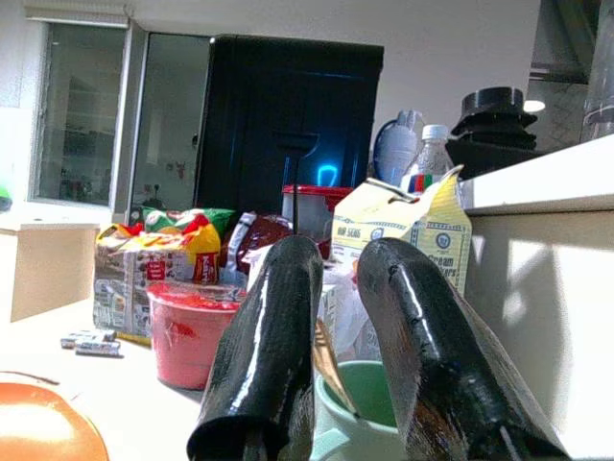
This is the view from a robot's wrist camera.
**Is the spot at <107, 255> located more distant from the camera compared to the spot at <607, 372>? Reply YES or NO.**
YES

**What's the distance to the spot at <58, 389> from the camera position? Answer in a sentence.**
Along the camera's viewing axis, the spot at <58, 389> is 0.335 m out.

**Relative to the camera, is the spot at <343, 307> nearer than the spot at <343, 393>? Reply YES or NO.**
NO

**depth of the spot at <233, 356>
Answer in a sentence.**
The range from the camera to the spot at <233, 356> is 0.060 m.

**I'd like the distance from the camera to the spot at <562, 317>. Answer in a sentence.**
The depth at the spot at <562, 317> is 0.290 m.

